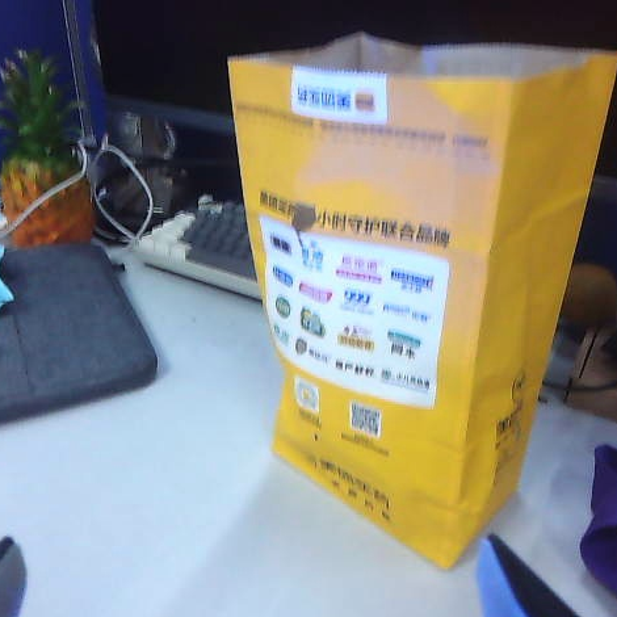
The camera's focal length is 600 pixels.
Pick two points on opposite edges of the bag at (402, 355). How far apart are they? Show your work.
Real size ≈ 28.7 cm
Edge pixels: (390, 532), (424, 49)
Size in pixels = √((424 − 390)² + (532 − 49)²) = 484 px
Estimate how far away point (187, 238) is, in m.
0.700
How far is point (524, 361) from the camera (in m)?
0.326
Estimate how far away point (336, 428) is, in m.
0.361
